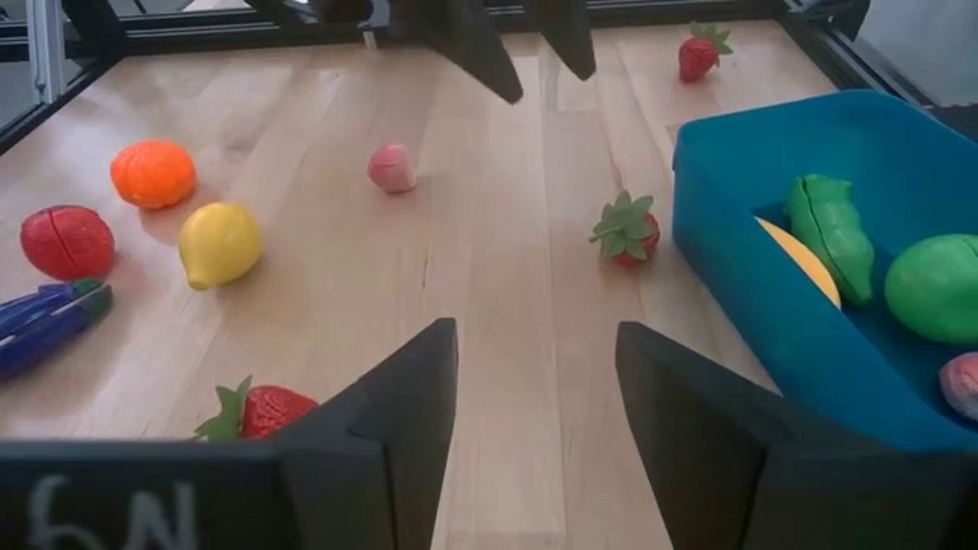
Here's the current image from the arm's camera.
Query: Trimming a strip off just one side edge, which side, left or right, would you crop to cut out the green pepper near column 827, row 226 but keep the lemon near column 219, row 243?
1. left 2. right
Result: 2. right
Query: If depth is the z coordinate along the optical axis, pointing away from the lens, is the depth of the green pepper near column 827, row 226 lower than that of the red strawberry near column 700, row 51?
1. no 2. yes
Result: 2. yes
Query: Suppose the planner mirrors the frame horizontally. Which side, left or right, holds the lemon?
1. left 2. right
Result: 2. right
Query: Moving straight at a fixed speed, which of the green pepper near column 827, row 226 or the red strawberry near column 700, row 51 would take the camera more seconds to touch?
1. the green pepper 2. the red strawberry
Result: 2. the red strawberry
